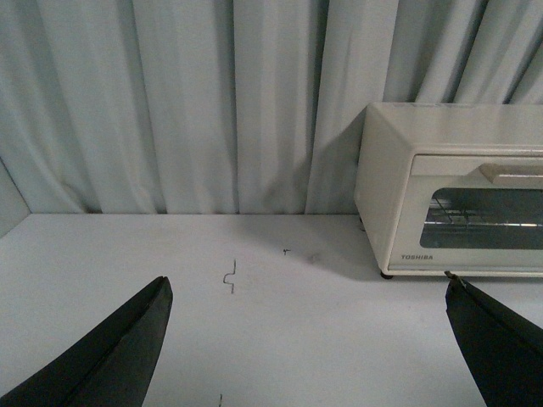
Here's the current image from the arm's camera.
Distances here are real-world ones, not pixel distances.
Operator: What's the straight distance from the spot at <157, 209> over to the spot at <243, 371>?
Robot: 366 mm or so.
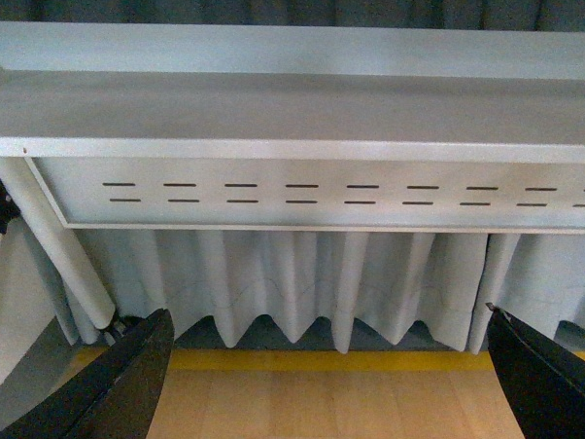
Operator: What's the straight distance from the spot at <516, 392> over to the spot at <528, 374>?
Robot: 7 mm or so.
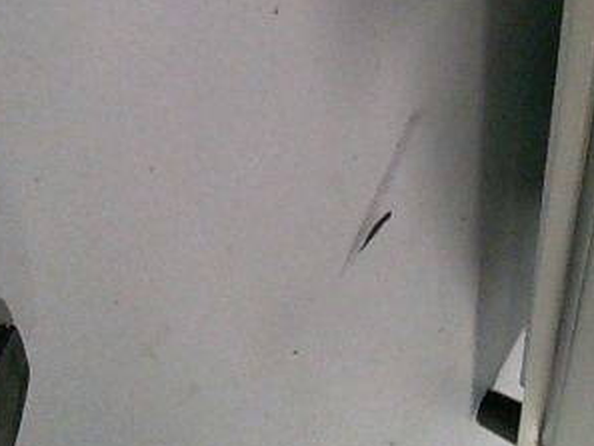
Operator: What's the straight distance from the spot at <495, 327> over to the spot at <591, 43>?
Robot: 191 mm or so.
